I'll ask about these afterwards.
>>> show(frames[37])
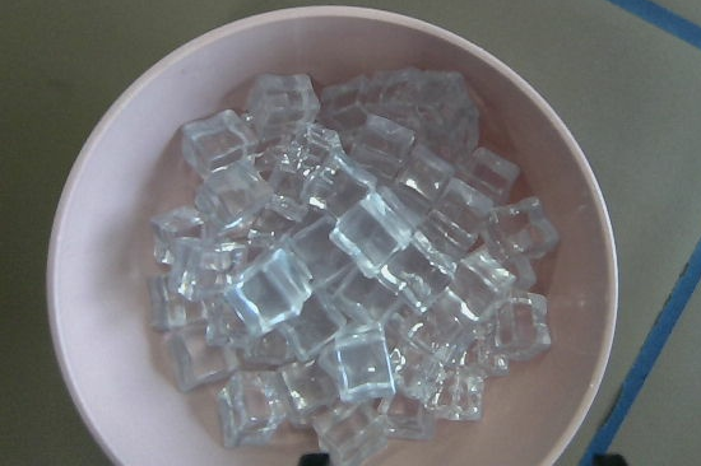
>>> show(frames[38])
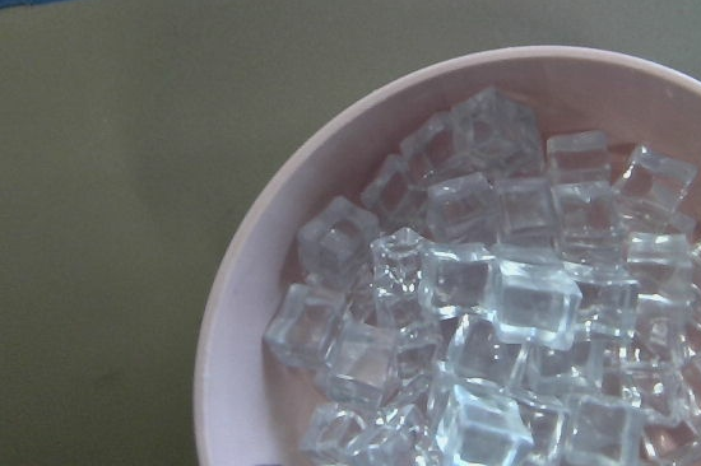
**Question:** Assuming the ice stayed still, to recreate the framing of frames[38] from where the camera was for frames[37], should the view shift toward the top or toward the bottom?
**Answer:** toward the top

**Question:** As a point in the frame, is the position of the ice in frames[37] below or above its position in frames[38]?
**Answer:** above

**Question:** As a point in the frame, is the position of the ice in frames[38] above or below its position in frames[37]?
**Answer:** below

